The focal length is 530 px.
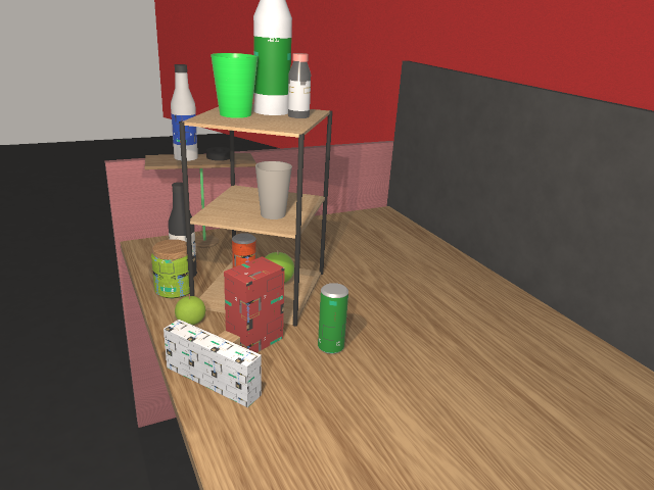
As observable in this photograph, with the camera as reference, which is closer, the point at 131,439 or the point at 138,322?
the point at 138,322

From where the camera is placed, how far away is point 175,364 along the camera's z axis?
96.0 cm

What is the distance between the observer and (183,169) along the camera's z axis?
3.390 feet

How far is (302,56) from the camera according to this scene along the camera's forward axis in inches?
41.02

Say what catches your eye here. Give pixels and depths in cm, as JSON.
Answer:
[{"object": "box", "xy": [214, 362], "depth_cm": 89.9}, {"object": "bottle", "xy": [183, 112], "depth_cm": 131.0}, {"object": "cup", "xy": [234, 83], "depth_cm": 102.0}]

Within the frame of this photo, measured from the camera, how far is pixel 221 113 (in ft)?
3.493

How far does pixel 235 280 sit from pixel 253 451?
0.302 metres

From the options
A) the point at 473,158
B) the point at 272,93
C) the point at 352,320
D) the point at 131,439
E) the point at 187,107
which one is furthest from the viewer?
the point at 131,439

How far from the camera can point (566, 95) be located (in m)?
1.134

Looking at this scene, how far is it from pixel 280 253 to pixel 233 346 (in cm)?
38.8

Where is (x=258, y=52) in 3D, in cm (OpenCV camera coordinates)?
(-13.7, -38.4, 105.8)

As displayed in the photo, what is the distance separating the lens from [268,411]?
2.912 feet

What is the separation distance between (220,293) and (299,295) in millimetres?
183

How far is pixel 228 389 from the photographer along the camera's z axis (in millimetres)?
904

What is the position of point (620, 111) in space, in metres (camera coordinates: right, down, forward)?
(0.570, -0.259, 1.031)

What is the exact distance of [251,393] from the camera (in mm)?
893

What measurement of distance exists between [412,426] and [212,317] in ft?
1.600

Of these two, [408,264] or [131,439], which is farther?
[131,439]
